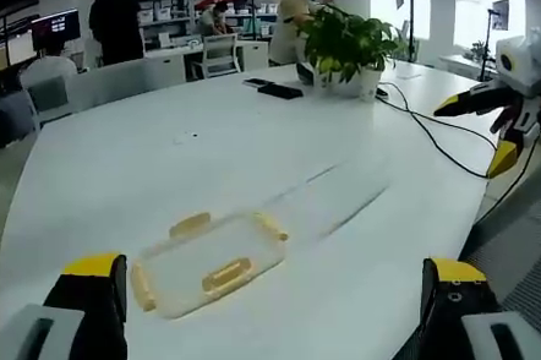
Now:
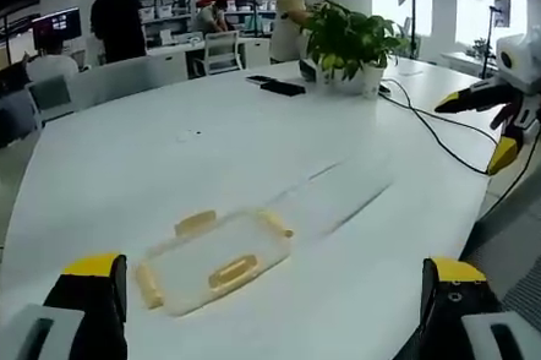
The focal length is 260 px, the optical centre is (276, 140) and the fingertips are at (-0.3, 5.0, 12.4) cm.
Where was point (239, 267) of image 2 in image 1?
[232, 271]
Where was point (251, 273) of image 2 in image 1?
[245, 277]
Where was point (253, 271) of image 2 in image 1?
[248, 274]
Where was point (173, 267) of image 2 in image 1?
[169, 269]
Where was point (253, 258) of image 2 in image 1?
[247, 262]
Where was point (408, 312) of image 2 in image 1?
[407, 313]
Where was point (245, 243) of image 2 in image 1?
[240, 245]
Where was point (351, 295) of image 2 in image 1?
[346, 299]
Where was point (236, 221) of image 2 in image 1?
[234, 222]
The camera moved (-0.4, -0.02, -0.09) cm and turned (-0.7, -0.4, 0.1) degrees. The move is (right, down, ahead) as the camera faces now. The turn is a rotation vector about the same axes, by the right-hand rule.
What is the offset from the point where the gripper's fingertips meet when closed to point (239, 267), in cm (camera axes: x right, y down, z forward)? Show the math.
Match in image 1: (232, 271)
Lens distortion: too large to triangulate
Depth ≈ 24.7 cm
Right of the camera ≈ -3.9 cm
Down from the camera ≈ 13.3 cm
From the fingertips = (right, down, depth) - fingertips = (-3.9, 13.3, 24.7) - (-0.3, 5.0, 12.4) = (-3.6, 8.3, 12.3) cm
Would the fingertips close on that exact spot? no
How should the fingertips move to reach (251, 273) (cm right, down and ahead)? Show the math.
Match in image 1: (245, 277)
Lens distortion: too large to triangulate
Depth ≈ 25.8 cm
Right of the camera ≈ -2.8 cm
Down from the camera ≈ 14.7 cm
From the fingertips = (right, down, depth) - fingertips = (-2.8, 14.7, 25.8) - (-0.3, 5.0, 12.4) = (-2.5, 9.7, 13.4) cm
Would the fingertips close on that exact spot? no
